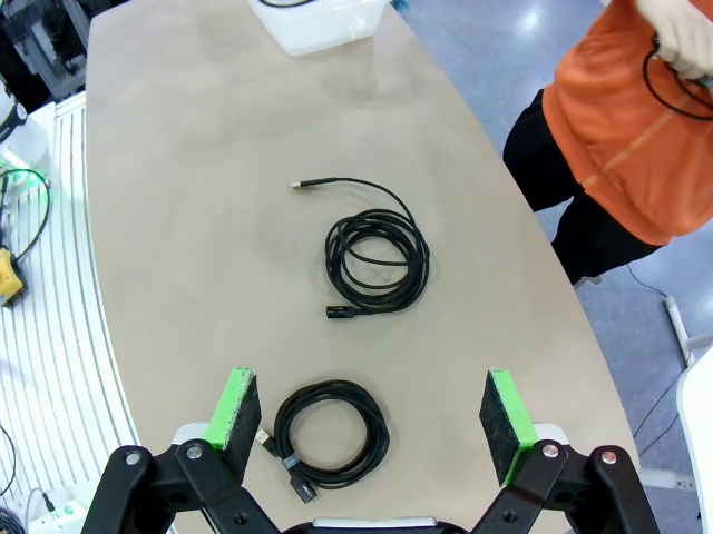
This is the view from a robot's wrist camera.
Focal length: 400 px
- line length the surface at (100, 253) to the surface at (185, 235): 128 mm
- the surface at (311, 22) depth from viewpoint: 522 mm
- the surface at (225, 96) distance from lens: 562 mm
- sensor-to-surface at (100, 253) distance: 469 mm
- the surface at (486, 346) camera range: 481 mm
